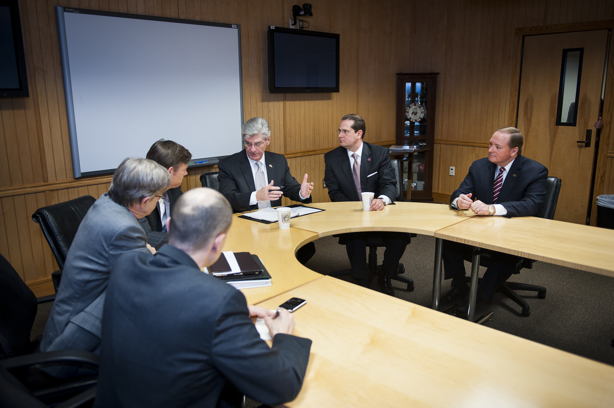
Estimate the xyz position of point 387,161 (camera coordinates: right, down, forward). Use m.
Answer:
(0.67, -0.35, 3.66)

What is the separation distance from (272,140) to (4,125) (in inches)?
99.0

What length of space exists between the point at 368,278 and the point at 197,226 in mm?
2669

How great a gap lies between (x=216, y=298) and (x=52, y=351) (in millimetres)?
785

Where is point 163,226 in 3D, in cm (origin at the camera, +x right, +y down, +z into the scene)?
(-93, 15, 285)

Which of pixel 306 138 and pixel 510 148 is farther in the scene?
pixel 306 138

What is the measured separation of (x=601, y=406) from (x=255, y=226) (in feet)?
6.51

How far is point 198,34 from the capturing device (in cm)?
412

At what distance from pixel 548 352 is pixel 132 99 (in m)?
3.53

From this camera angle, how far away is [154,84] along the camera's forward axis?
153 inches

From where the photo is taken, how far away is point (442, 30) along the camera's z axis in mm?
6266

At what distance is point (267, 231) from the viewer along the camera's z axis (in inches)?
106

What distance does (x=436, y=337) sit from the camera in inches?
59.9

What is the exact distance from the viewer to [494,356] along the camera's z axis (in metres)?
1.41

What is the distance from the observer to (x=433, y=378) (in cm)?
131

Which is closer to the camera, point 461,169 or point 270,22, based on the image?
point 270,22

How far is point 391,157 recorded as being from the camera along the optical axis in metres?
5.90

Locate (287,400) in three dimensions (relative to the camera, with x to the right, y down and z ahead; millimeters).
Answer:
(-54, 534, 1199)

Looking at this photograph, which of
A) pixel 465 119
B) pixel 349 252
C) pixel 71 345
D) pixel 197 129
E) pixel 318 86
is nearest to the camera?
pixel 71 345

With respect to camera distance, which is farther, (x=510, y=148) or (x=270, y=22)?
(x=270, y=22)

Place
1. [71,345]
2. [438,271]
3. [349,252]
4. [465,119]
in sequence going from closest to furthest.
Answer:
[71,345], [438,271], [349,252], [465,119]

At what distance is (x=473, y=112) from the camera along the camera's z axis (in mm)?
6156

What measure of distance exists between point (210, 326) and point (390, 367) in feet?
1.97
